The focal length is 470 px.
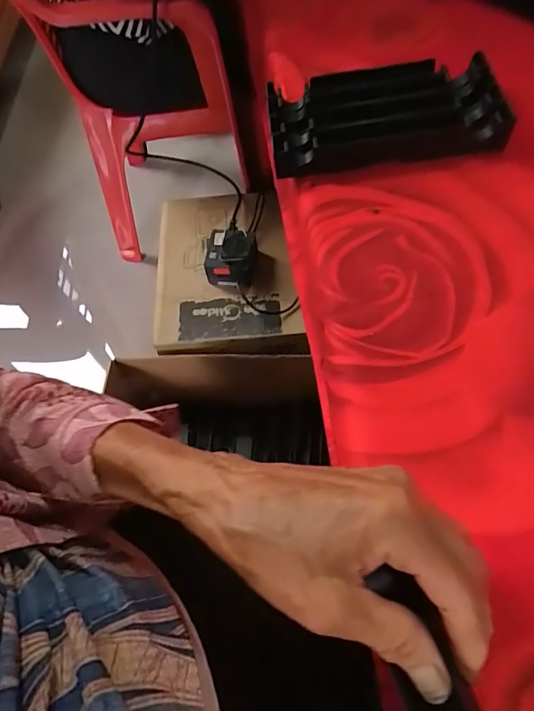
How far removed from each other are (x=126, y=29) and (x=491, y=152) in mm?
599

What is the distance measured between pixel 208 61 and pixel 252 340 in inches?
18.61

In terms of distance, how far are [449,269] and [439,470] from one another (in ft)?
0.519

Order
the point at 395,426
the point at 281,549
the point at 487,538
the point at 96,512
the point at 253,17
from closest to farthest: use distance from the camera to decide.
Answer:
1. the point at 281,549
2. the point at 487,538
3. the point at 395,426
4. the point at 96,512
5. the point at 253,17

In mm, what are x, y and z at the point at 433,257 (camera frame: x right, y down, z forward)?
(131, -77, 370)

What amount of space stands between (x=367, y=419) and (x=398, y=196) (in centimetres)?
20.8

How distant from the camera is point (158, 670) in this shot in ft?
0.771

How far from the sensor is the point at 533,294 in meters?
0.341

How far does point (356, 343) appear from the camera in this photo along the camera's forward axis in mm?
336

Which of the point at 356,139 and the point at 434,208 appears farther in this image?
the point at 356,139

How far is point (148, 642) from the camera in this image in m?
0.242

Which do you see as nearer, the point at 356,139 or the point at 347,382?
the point at 347,382

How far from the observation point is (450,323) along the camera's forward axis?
334mm

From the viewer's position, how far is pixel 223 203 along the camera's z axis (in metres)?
0.909

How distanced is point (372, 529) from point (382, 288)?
0.705ft

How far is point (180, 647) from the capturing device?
25.4 centimetres

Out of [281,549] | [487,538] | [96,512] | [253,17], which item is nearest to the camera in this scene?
[281,549]

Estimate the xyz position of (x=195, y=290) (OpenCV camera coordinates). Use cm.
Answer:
(-11.8, -10.7, 78.3)

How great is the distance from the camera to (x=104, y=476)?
262 mm

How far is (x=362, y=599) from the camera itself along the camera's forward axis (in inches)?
7.30

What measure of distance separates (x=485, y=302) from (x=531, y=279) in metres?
0.041

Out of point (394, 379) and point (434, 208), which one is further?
point (434, 208)

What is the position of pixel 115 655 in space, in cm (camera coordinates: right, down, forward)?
(-7.4, 14.6, 23.0)
